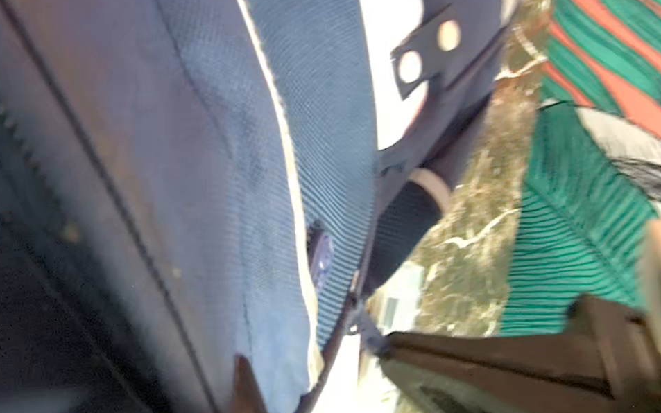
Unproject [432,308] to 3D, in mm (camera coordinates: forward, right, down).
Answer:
(517, 90, 87)

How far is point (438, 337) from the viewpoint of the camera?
23.5 centimetres

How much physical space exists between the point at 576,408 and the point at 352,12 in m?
0.159

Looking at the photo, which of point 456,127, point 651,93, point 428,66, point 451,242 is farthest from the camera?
point 651,93

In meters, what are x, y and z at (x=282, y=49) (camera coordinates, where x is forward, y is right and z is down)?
(0.122, -0.013, -0.039)

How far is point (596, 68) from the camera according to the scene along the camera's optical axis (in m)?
0.689

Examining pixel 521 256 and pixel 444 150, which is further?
pixel 521 256

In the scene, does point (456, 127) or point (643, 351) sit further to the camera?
point (456, 127)

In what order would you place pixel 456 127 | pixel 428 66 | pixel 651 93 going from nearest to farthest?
pixel 428 66 → pixel 456 127 → pixel 651 93

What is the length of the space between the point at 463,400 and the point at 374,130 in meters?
0.112

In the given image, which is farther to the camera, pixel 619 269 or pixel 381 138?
pixel 619 269

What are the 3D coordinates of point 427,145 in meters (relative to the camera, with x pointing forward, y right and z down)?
(0.273, 0.050, -0.033)

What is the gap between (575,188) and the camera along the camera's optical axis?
0.724m

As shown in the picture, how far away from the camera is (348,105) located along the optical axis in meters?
0.167

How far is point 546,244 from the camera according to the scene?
0.751 metres

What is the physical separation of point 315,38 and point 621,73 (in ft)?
2.158

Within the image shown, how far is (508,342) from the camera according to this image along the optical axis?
0.232m

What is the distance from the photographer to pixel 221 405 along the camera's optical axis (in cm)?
8.1

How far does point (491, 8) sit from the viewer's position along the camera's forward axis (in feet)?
0.927

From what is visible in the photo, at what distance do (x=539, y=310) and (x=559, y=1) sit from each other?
0.397m

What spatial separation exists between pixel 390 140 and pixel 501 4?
13.0 cm

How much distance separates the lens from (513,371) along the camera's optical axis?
8.83 inches

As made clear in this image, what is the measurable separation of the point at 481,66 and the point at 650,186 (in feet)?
1.567
